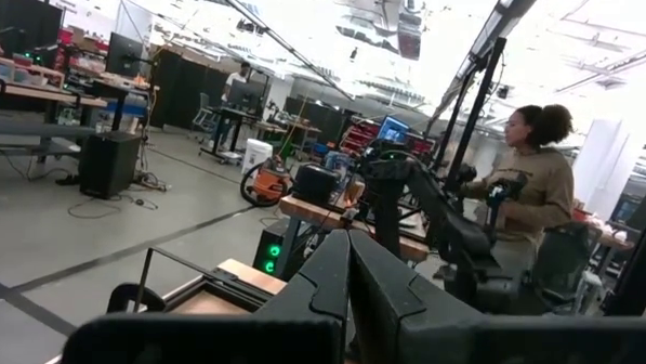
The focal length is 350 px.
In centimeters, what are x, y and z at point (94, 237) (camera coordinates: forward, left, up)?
(249.3, 165.2, -40.4)

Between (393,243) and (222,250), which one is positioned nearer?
(393,243)

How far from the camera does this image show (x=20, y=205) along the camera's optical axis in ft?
8.54

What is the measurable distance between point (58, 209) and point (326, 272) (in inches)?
134.02

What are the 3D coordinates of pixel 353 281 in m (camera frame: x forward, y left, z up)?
(0.087, -0.008, -0.025)

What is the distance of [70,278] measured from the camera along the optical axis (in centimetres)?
196.8

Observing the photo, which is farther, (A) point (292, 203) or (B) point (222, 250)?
(B) point (222, 250)

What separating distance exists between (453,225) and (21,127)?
360.3 cm

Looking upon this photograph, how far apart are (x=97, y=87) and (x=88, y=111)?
0.30 meters

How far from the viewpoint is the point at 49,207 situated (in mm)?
2708

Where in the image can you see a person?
[531, 183]

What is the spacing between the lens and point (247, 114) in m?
5.59

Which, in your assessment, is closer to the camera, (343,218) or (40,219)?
(343,218)

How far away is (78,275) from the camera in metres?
2.02

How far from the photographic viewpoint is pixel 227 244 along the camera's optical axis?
3131 millimetres

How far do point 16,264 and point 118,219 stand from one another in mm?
994

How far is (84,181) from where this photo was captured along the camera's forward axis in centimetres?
319.1

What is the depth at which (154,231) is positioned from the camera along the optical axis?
2.90 m
